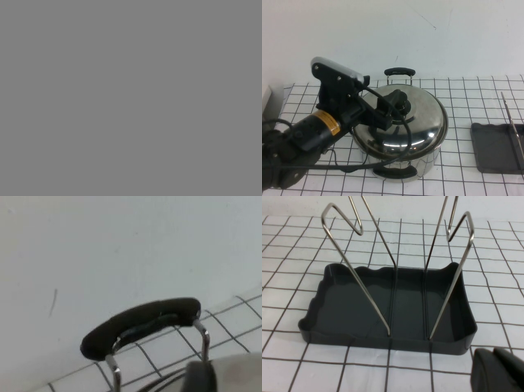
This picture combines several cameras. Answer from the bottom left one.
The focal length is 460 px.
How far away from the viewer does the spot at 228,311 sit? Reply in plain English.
About 0.59 meters from the camera.

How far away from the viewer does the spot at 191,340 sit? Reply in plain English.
About 0.55 meters from the camera.

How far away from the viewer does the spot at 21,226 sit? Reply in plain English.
About 0.37 meters from the camera.

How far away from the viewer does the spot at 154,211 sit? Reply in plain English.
About 0.44 meters from the camera.

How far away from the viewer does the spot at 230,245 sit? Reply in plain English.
About 0.53 meters from the camera.

